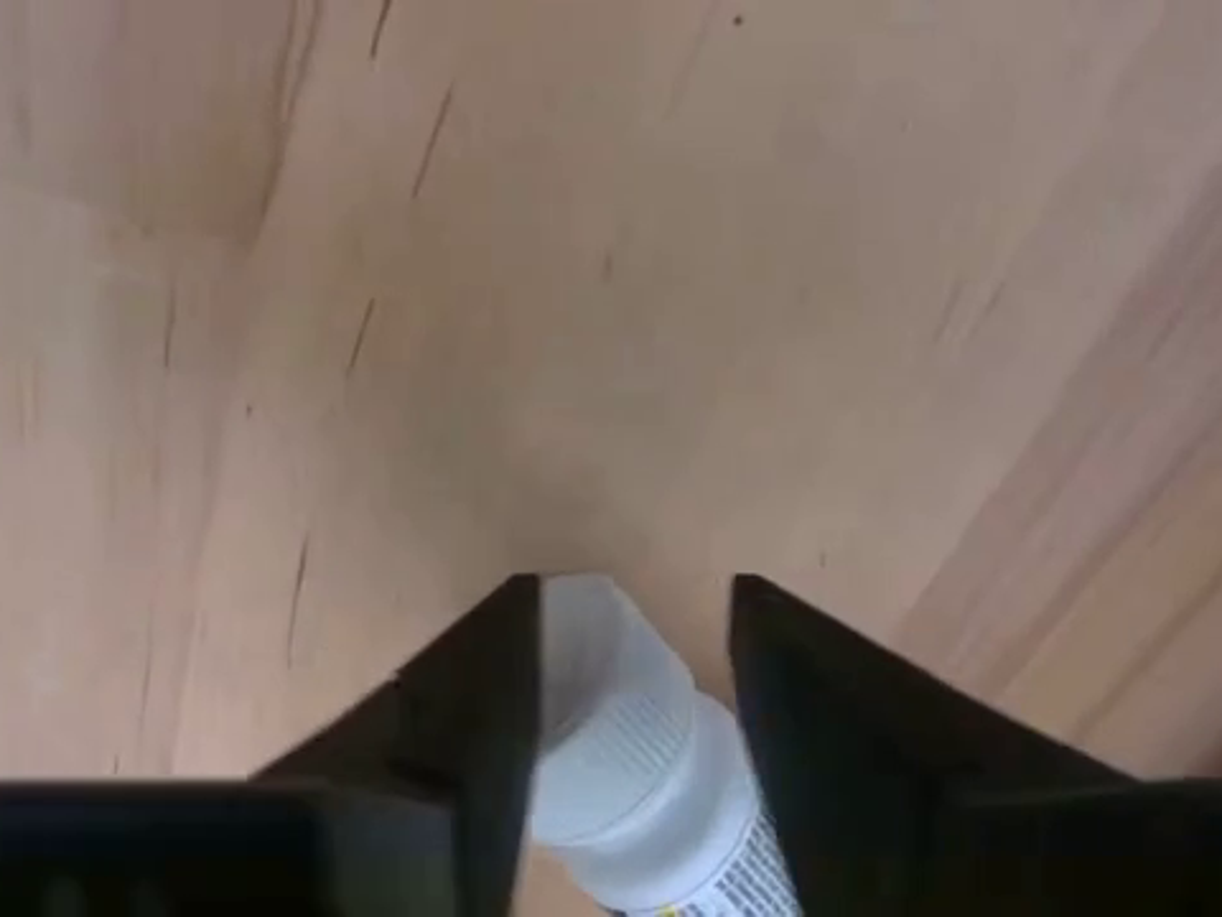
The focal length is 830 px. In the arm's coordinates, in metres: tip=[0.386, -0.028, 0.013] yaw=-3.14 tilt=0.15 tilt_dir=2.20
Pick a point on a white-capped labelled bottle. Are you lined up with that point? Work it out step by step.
White-capped labelled bottle: pixel (640, 790)
Spot straight below the gripper: (622, 534)
Error right in the image ≈ 0.000 m
Error up in the image ≈ -0.027 m
Image right, in the arm's axes = (cos(yaw), sin(yaw)) = (cos(-3.14), sin(-3.14)) = (-1.000, -0.002)
Image up, in the arm's axes = (-sin(yaw), cos(yaw)) = (0.002, -1.000)
Move = error right × image right + error up × image up = 0.000 × (-1.000, -0.002) + (-0.027) × (0.002, -1.000) = (0.000, 0.027) m
Target = tip + move = (0.386, -0.028) + (0.000, 0.027) = (0.386, -0.001) m
Length of the move = √(0.000² + 0.027²) = 0.027 m
Lined up (within 0.02 m)? 0.027 ≥ 0.02, so no
